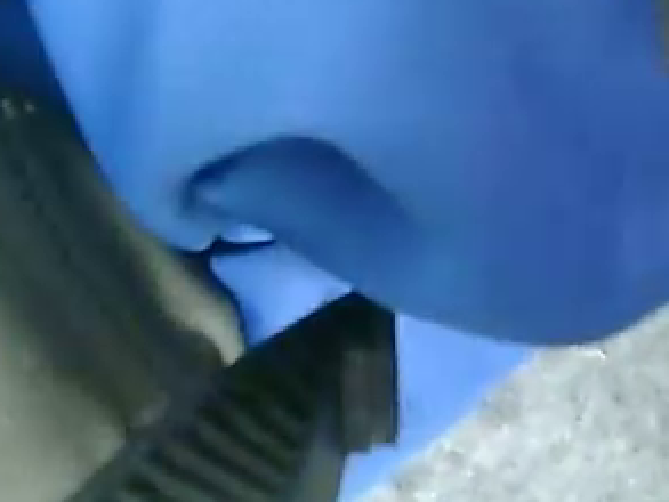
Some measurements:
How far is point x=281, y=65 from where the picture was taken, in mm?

Around 92 mm

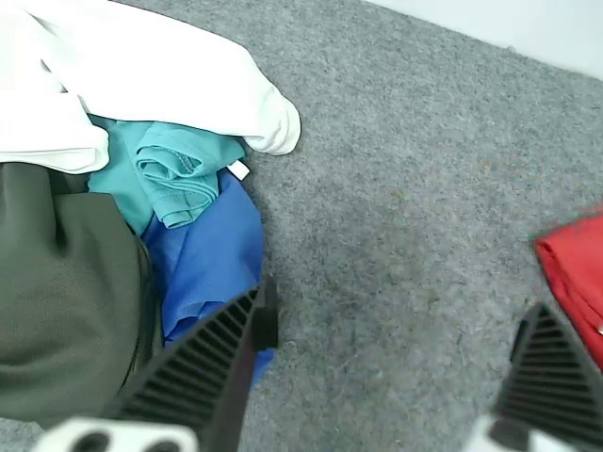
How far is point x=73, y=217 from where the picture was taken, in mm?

Around 227 mm

